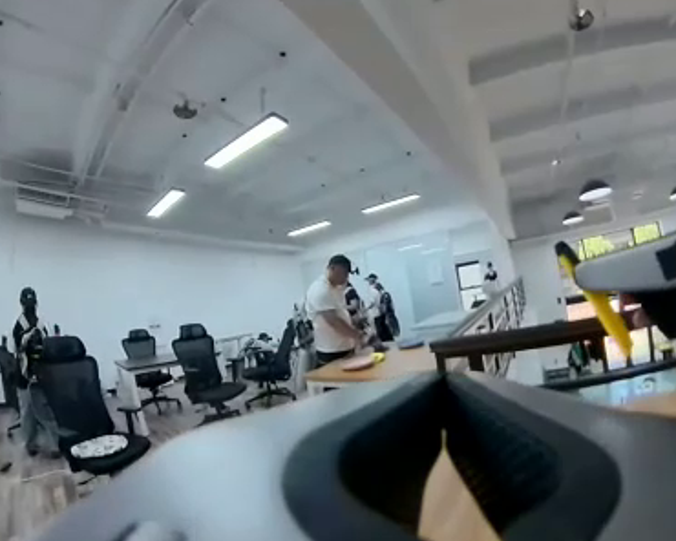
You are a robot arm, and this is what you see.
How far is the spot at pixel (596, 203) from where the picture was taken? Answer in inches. 161.0 in
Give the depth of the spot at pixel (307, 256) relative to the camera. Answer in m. 6.925 m
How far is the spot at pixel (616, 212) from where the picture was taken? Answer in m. 3.817 m
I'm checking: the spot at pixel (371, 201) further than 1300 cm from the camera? no
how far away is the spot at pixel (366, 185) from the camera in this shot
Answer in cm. 586.5 cm
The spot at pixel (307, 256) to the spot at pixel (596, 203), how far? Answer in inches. 271.8 in
